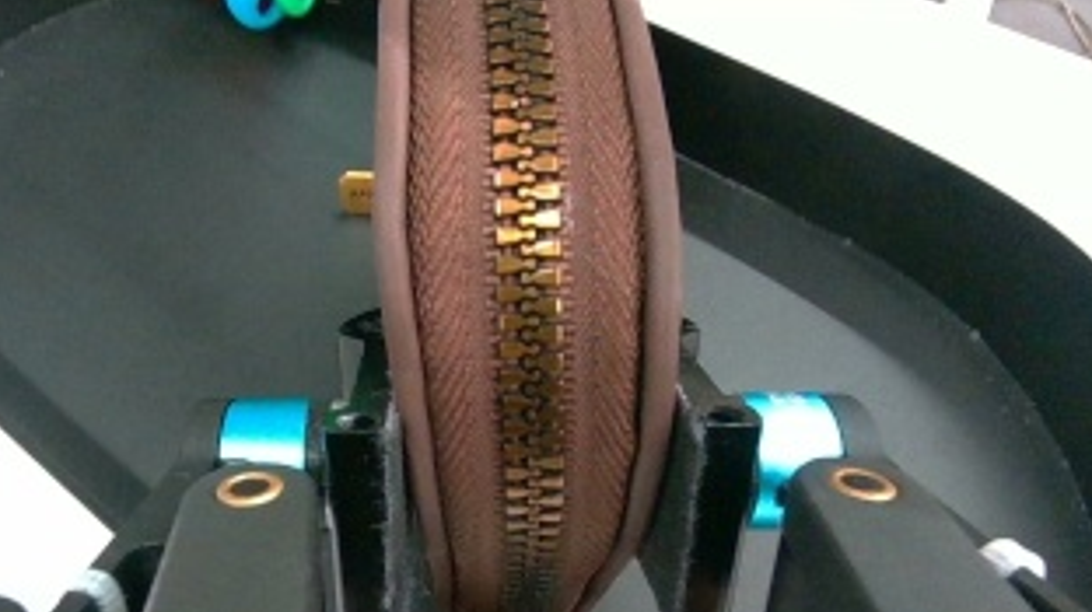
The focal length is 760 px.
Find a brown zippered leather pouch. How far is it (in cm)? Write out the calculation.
Pixel: (526, 187)
Edge pixels: (383, 309), (680, 309)
Size in pixels = 680 - 383 = 297 px
Real size ~ 3.2 cm
Distance from the camera = focal length * real size / size in pixels = 760 * 3.2 / 297 = 8.2 cm
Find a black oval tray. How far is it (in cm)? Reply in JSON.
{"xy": [68, 159], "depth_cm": 19.1}
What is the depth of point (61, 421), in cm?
15.5
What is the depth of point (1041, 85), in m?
0.212
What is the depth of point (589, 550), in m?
0.093
